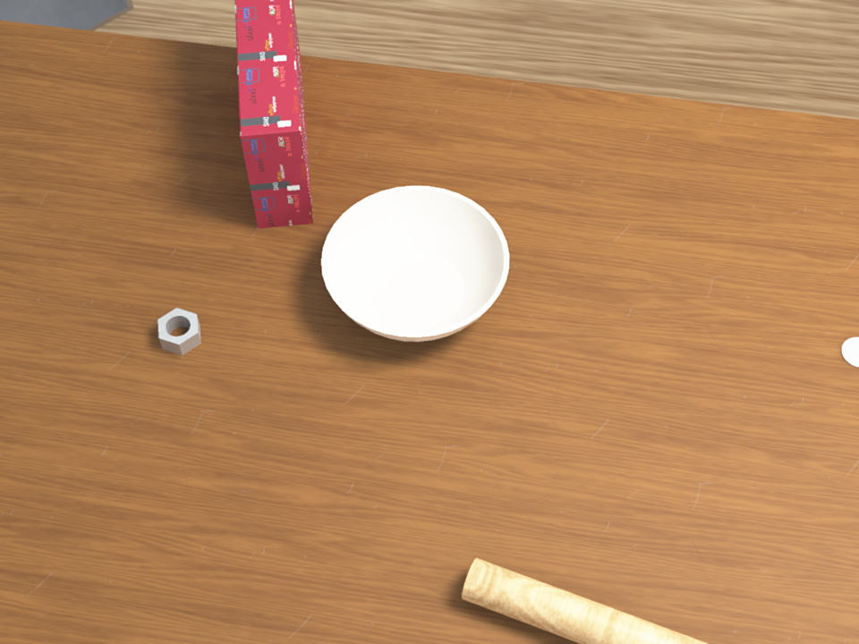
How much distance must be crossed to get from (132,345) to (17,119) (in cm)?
23.3

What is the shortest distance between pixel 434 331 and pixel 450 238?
0.10 meters

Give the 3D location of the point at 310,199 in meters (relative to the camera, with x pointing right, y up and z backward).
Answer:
(-0.083, 0.085, -0.902)

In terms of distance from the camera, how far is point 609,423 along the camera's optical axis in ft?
2.73

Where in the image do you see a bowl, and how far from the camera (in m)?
[415,263], 0.900 m

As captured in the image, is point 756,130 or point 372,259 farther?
point 756,130

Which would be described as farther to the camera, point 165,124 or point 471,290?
point 165,124

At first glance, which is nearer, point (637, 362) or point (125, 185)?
point (637, 362)

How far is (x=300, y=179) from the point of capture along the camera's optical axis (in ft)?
2.90

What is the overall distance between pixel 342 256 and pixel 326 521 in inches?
7.31

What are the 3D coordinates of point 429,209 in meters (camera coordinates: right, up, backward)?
(0.000, 0.077, -0.899)

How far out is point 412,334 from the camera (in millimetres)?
825

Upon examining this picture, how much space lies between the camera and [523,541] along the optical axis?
78.8 centimetres

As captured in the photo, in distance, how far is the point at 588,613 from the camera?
28.97 inches

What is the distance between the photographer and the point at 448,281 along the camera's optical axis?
891 millimetres

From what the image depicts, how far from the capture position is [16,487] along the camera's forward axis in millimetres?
812

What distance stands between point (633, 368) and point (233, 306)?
0.27 meters

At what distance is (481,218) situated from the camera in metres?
0.88
